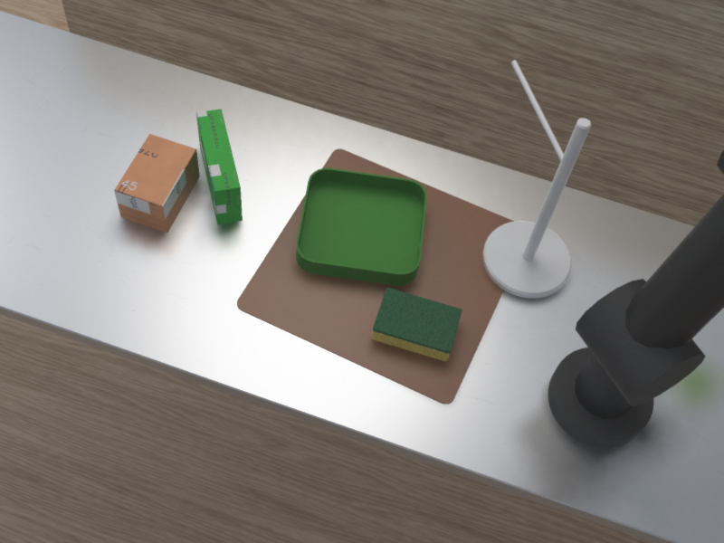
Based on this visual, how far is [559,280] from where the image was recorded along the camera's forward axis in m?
1.392

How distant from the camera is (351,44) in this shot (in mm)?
1783

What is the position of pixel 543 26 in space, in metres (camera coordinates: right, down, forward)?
(0.314, -0.423, 1.600)

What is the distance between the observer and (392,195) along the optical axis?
1465 mm

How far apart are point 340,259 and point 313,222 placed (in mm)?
78

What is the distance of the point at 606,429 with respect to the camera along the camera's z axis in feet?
4.096

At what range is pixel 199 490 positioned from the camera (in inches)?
72.62

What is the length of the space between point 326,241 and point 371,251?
0.071m

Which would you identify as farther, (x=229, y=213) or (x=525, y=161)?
(x=525, y=161)

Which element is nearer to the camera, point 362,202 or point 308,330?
point 308,330

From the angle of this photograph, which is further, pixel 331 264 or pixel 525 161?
pixel 525 161

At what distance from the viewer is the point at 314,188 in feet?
4.791

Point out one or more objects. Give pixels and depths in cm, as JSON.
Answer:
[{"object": "tray", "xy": [361, 226], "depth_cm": 142.9}, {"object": "box", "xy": [219, 166], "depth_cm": 136.9}]

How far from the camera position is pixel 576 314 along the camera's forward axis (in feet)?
4.533

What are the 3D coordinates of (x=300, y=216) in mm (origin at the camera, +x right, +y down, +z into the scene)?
(-95, -85, 1434)

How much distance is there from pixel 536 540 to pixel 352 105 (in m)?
0.958

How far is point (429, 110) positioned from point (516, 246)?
53.6cm

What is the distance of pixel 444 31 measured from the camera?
1680 millimetres
